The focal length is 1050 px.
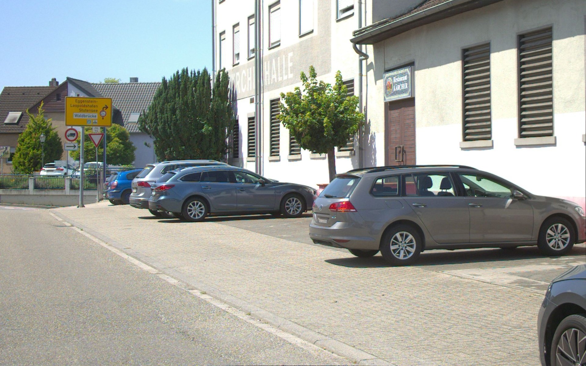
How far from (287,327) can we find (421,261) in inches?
233

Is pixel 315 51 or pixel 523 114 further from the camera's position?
pixel 315 51

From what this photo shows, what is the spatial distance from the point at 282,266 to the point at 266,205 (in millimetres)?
12927

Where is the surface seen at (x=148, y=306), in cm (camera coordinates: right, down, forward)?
(-158, 140, 1157)

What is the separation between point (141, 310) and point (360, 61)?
19.3m

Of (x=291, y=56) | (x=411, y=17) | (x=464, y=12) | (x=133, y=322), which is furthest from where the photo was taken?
(x=291, y=56)

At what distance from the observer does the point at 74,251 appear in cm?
1901

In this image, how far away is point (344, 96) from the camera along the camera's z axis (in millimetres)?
28325

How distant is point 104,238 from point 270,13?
711 inches

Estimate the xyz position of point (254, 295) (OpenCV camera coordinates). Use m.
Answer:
(-0.43, 1.37, 12.45)

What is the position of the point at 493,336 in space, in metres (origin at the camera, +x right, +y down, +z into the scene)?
(1.81, 1.40, 9.33)

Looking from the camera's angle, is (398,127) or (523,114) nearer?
(523,114)

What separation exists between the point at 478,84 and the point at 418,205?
7.95 m

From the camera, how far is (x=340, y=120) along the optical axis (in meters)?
27.9

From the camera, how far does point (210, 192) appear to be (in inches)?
1113

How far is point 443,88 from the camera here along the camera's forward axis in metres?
24.3

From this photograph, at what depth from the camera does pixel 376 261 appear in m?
16.3

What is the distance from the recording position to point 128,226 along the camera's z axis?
26.5 m

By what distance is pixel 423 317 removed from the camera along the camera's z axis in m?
10.5

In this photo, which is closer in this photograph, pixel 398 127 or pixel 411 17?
pixel 411 17

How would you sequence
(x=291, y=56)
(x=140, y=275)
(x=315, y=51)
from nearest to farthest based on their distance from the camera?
(x=140, y=275)
(x=315, y=51)
(x=291, y=56)

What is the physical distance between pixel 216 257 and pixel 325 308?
6169 millimetres

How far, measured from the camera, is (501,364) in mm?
8103
